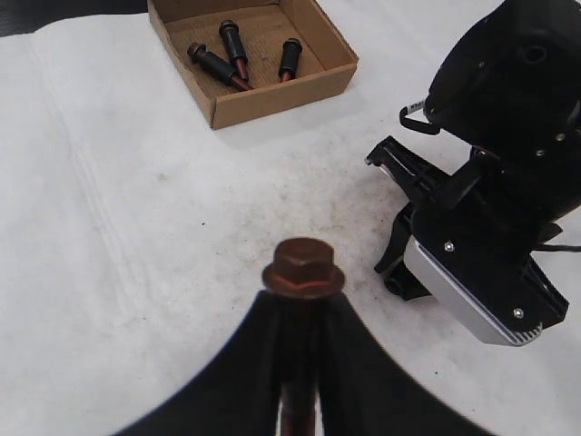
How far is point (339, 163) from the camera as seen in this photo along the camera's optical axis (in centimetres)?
42.0

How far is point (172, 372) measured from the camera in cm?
29.6

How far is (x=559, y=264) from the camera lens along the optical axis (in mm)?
415

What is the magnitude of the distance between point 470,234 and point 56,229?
280 millimetres

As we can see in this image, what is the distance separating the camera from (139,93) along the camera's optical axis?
1.345 ft

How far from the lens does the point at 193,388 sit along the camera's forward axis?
0.07 m

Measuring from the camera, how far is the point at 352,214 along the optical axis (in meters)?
0.39

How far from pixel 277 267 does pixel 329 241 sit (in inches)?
10.63

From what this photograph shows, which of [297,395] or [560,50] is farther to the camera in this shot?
[560,50]

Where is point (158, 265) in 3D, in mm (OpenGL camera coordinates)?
(-98, -49, -331)

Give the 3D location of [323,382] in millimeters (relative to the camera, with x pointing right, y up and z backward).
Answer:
(7, -42, -102)

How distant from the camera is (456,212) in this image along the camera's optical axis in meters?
0.24

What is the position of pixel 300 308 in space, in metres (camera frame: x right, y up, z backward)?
(0.002, -0.025, -0.101)

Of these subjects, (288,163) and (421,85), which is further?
(421,85)

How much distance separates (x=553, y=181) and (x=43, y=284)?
31.4cm

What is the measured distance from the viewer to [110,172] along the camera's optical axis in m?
0.36

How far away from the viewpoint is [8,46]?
40.5 centimetres

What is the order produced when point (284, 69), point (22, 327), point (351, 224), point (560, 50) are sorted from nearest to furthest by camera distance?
point (560, 50)
point (22, 327)
point (351, 224)
point (284, 69)

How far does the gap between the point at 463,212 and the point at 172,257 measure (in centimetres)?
20.8

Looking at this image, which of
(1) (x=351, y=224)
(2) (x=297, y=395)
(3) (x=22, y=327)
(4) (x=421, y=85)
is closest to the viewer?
(2) (x=297, y=395)

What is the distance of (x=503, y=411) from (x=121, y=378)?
27.1cm

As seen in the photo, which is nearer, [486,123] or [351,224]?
[486,123]

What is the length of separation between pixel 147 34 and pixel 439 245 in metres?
0.36
